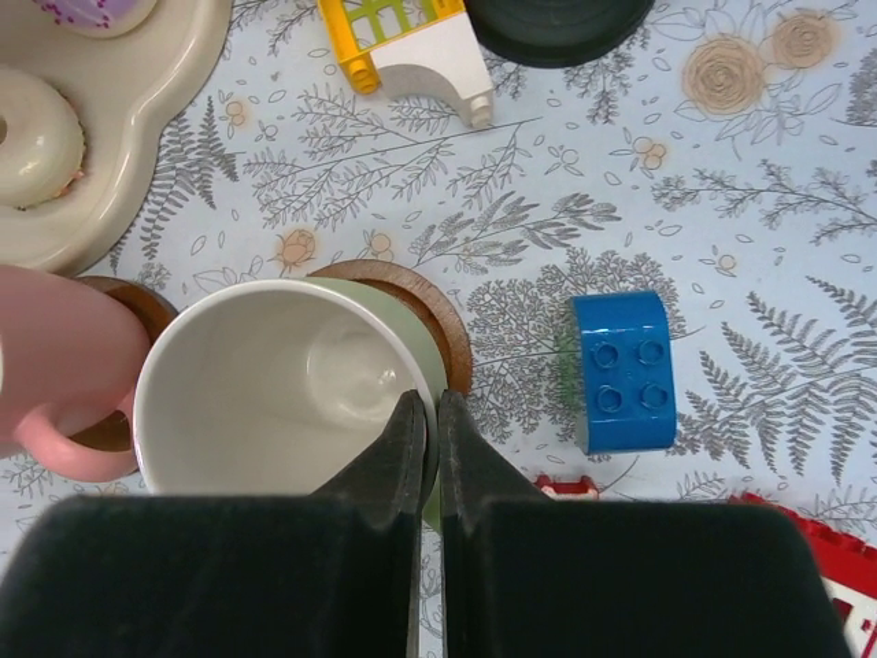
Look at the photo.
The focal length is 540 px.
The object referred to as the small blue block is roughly 59 mm long.
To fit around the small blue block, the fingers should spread 31 mm.
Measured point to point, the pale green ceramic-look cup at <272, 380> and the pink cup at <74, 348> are 91 mm apart.
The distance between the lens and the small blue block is 196 mm.
